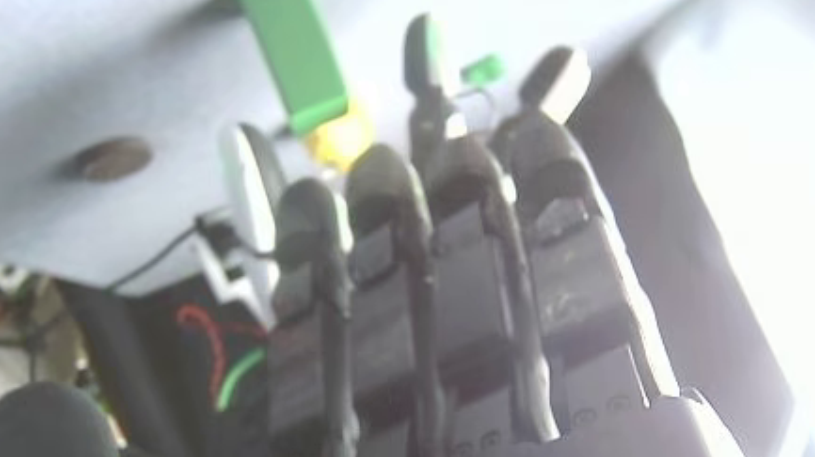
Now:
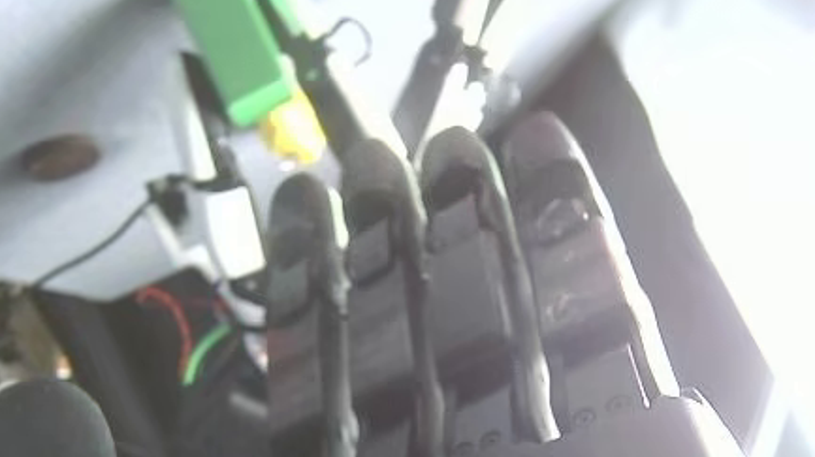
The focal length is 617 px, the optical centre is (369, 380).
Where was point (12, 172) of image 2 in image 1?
[66, 171]
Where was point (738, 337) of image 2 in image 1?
[762, 359]
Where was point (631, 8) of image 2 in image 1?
[669, 30]
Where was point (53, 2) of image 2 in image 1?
[127, 14]
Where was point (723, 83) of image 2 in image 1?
[759, 108]
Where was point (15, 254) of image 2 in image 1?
[60, 250]
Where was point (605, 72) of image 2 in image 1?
[639, 92]
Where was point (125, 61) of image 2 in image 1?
[185, 69]
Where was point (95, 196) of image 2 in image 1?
[139, 196]
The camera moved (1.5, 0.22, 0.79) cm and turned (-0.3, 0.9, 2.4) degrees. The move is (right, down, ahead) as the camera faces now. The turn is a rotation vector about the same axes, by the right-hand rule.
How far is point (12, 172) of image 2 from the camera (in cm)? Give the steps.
Match in image 1: (66, 171)
Lens distortion: small
Without the rotation = (66, 171) rotated by (0.3, -0.9, -2.4) degrees = (45, 179)
Shift in x = 45 − 12 = 33 px
Pixels from centre = 45 − 369 = -324 px
Depth = (focal length × move right − pixels from centre × move ahead) ÷ shift = (617 × 1.5 − (-324) × 0.79) ÷ 33 = (925.5 − (-255.96)) ÷ 33 = 1181.46 ÷ 33 = 35.8 cm
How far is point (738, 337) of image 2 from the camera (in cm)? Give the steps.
Match in image 1: (762, 359)
Lens distortion: small
Without the rotation = (762, 359) rotated by (0.3, -0.9, -2.4) degrees = (747, 340)
Shift in x = 747 − 738 = 9 px, too small to triangulate
Estimated depth ≈ 65.4 cm
